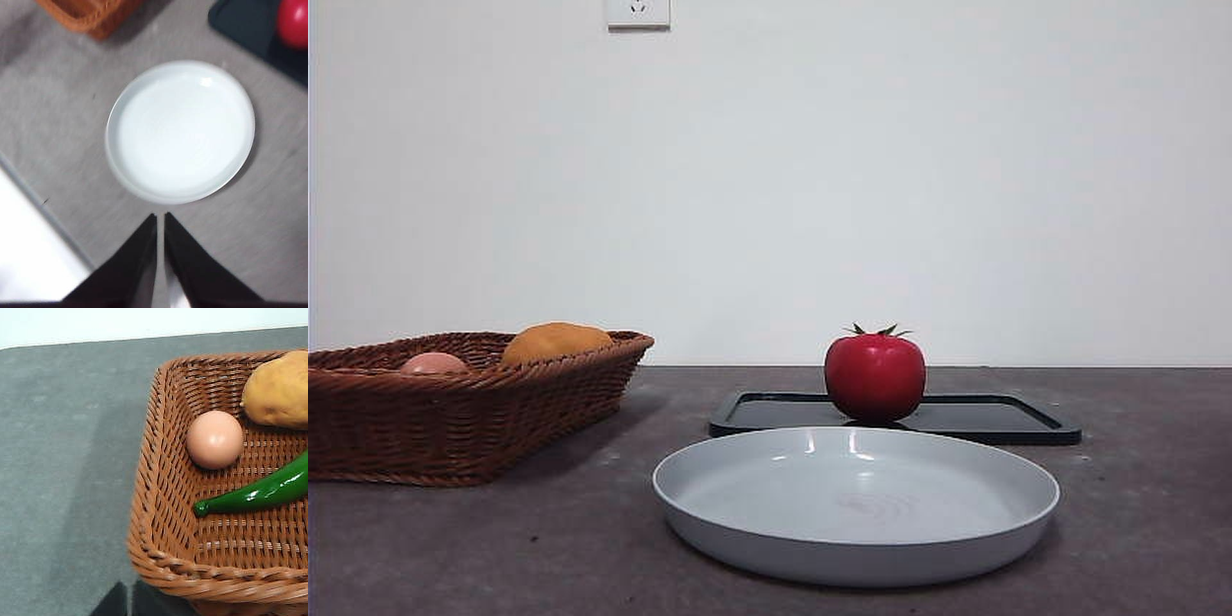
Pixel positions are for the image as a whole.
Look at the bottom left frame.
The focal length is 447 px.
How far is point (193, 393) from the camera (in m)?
0.423
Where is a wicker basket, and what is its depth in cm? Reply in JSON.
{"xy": [182, 577], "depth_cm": 19.8}
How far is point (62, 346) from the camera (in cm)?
71.5
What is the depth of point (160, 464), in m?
0.282
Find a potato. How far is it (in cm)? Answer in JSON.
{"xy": [300, 388], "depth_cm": 35.4}
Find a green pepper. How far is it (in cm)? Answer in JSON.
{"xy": [290, 473], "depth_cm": 30.2}
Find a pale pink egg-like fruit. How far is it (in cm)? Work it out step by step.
Position in the image: (213, 438)
Edges: (214, 411), (214, 469)
Apparent span = 469 - 411 = 58 px
True span ≈ 4.6 cm
Depth = focal length · true span / apparent span = 447 · 4.6 / 58 = 35.5 cm
